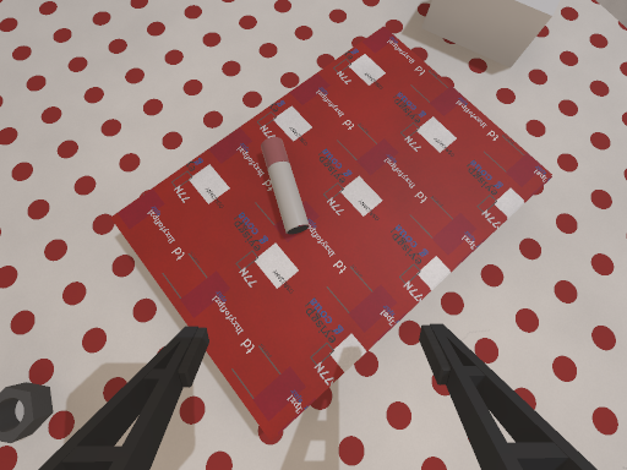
left-right and up-down from the gripper's centerline to the point at [270, 163]: Left by 1.9cm, up by 3.4cm
gripper-frame up/down to the nut located at [33, 406]: Down by 5.6cm
left or right from the gripper to the block located at [490, 25]: Right
